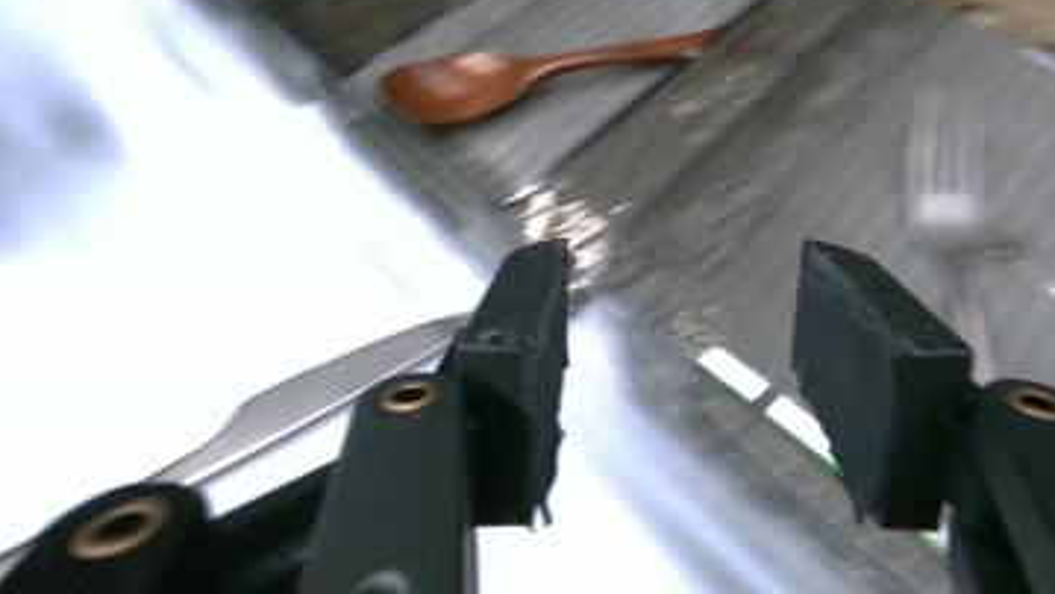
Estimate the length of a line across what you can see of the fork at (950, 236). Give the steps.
Physical size ~ 3.0 cm
Opposite edges: (915, 238), (992, 235)
Size in the image = sqrt((992 - 915)**2 + (238 - 235)**2) = 77 px
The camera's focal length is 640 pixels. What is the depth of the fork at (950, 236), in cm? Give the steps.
Distance = focal length * physical size / size in the image = 640 * 3.0 / 77 = 24.9 cm
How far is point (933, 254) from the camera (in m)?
0.236
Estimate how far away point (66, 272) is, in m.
0.278
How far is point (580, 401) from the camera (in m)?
0.220
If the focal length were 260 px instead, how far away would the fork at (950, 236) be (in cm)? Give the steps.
Distance = focal length * physical size / size in the image = 260 * 3.0 / 77 = 10.1 cm
